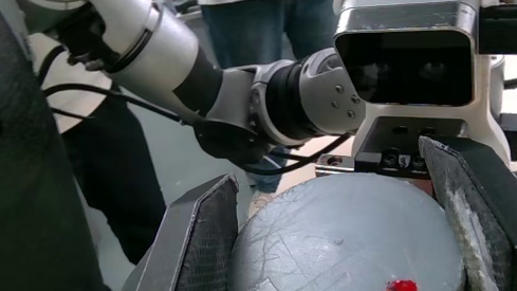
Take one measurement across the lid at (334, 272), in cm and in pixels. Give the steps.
Real span ≈ 4.4 cm
Edge pixels: (229, 287), (460, 255)
Span in pixels = √((460 − 229)² + (287 − 255)²) = 233 px
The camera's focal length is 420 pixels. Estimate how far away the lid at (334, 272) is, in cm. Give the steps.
Distance = focal length × real span / span in pixels = 420 × 4.4 / 233 = 7.9 cm
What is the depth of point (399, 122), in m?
0.17
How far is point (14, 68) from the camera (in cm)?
22.4
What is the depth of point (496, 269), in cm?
6.4
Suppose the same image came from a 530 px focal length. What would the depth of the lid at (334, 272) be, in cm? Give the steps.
Distance = focal length × real span / span in pixels = 530 × 4.4 / 233 = 10.0 cm
